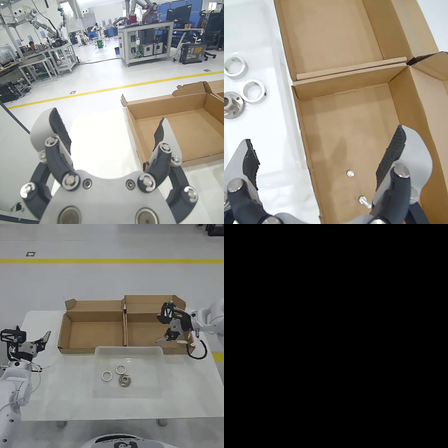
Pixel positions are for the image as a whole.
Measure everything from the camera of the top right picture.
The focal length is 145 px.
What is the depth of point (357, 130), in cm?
30.2
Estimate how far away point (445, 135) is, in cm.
28.8
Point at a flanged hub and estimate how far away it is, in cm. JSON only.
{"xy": [229, 104], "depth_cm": 27.3}
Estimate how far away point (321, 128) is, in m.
0.30
